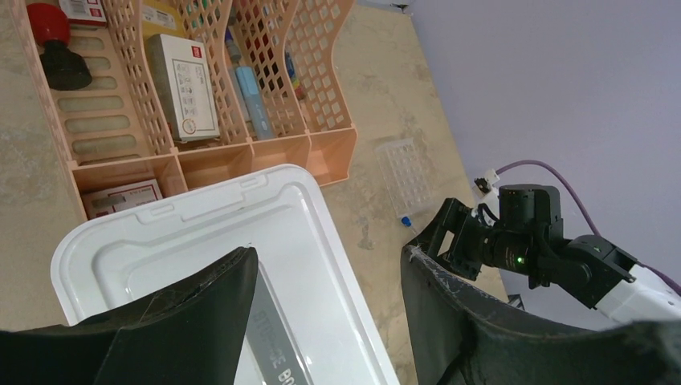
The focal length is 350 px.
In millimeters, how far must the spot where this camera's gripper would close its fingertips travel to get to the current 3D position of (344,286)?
188

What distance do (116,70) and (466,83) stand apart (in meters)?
0.655

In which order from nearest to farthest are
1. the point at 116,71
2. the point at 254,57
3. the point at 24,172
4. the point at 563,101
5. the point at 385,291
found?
the point at 24,172 < the point at 116,71 < the point at 254,57 < the point at 385,291 < the point at 563,101

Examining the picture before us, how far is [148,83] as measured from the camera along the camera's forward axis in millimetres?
339

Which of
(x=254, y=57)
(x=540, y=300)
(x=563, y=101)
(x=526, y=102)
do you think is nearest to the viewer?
(x=254, y=57)

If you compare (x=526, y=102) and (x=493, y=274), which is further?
(x=493, y=274)

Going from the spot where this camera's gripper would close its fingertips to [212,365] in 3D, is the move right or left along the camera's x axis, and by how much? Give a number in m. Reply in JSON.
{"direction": "left", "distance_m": 0.031}

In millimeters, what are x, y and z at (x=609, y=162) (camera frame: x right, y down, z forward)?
(466, -59, 603)

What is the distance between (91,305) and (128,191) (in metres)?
0.176

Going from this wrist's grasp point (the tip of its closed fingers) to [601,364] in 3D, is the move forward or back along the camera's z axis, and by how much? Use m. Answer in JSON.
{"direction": "back", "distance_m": 0.109}

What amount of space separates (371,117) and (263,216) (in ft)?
1.304

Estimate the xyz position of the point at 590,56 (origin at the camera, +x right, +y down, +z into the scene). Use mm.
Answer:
(423, -241, 589)

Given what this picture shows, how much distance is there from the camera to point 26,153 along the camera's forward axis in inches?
12.99

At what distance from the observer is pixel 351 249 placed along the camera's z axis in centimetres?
54.1

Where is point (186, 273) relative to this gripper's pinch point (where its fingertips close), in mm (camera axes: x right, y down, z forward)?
(-108, 32, 103)

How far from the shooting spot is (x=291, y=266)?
0.302 m

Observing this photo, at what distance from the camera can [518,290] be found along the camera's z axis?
0.784 metres

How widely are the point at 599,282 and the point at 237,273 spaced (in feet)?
1.372

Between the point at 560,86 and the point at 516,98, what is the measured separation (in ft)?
0.264

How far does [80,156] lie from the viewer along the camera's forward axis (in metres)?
0.354

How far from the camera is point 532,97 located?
67.1cm

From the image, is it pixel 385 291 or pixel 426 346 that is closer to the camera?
pixel 426 346

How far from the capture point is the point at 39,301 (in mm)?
311

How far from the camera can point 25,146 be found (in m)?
0.331

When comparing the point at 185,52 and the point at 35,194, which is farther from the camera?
the point at 185,52

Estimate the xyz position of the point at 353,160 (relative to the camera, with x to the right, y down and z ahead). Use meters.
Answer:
(0.014, -0.060, 0.589)

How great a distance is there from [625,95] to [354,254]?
1.710ft
